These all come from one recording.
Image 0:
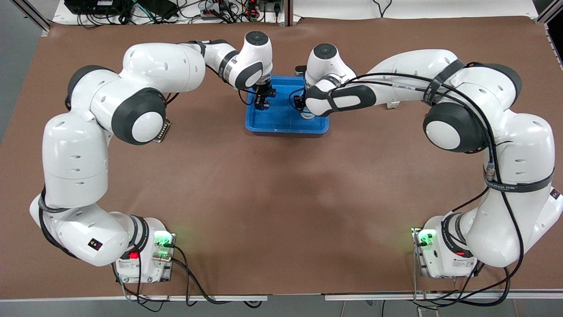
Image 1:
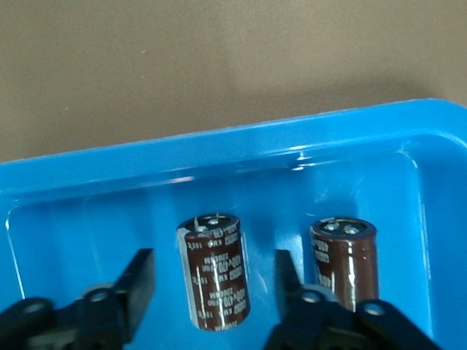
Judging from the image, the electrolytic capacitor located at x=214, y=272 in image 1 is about 53 millimeters long.
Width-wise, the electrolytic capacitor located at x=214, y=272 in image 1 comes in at 28 millimeters.
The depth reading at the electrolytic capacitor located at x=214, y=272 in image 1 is 145 millimeters.
